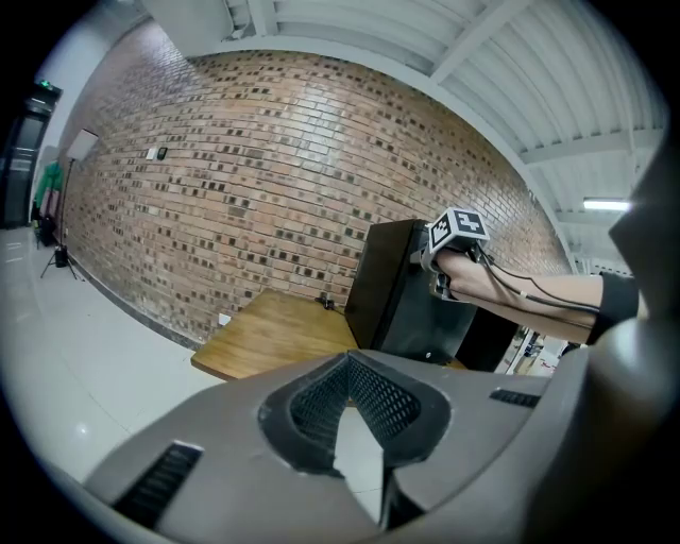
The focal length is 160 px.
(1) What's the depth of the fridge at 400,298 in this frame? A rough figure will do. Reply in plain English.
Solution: Its depth is about 43 centimetres.
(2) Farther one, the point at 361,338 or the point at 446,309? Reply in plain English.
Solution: I'd go with the point at 361,338.
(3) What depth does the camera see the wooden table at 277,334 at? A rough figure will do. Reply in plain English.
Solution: 52 centimetres.
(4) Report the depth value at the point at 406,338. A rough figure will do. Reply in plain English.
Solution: The point at 406,338 sits about 46 centimetres away.
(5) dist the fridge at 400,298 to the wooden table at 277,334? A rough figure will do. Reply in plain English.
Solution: Approximately 43 centimetres.
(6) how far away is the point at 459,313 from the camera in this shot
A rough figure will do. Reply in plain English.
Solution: I'd say 50 centimetres.
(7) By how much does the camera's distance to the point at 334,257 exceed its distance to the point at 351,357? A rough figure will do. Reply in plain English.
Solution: The gap is 87 centimetres.
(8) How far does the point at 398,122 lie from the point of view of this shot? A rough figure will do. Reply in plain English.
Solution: The depth is 86 centimetres.
